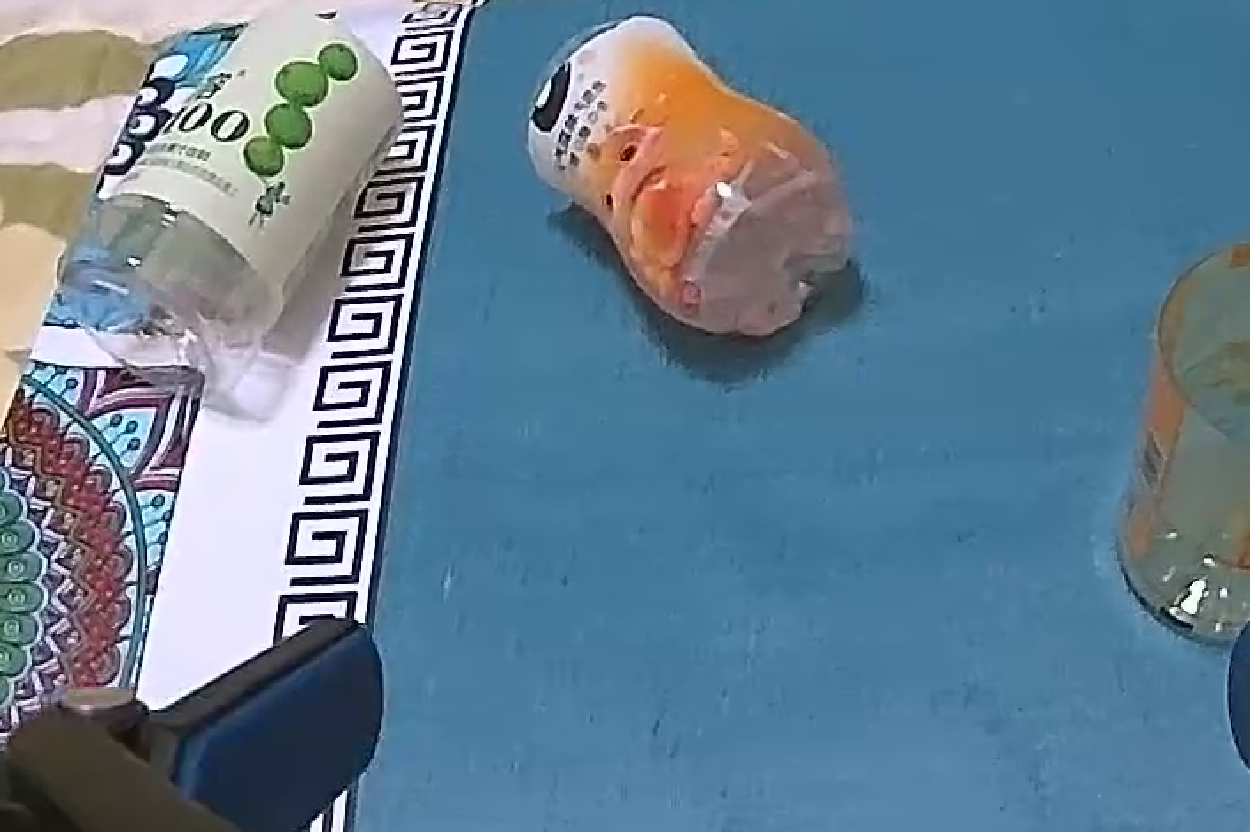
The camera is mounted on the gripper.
Operator: Is the orange cup near (698,199) too broad to fit between fingers with a 4 inches opening?
A) Yes
B) No
Robot: B) No
Operator: Select right or left: which side of the green-dotted white cup near (238,199) is the teal cloth near (795,517) on in the image?
A) right
B) left
Robot: A) right
Operator: The orange cup near (698,199) stays put; if you carried the green-dotted white cup near (238,199) there, would you move it right or left across the image?
A) left
B) right
Robot: B) right
Operator: Image-space vertical direction of the orange cup near (698,199) relative to the teal cloth near (795,517): up or down?
A) down
B) up
Robot: B) up
Operator: Up or down in the image: which way must the green-dotted white cup near (238,199) move to reach the teal cloth near (795,517)?
A) up
B) down
Robot: B) down
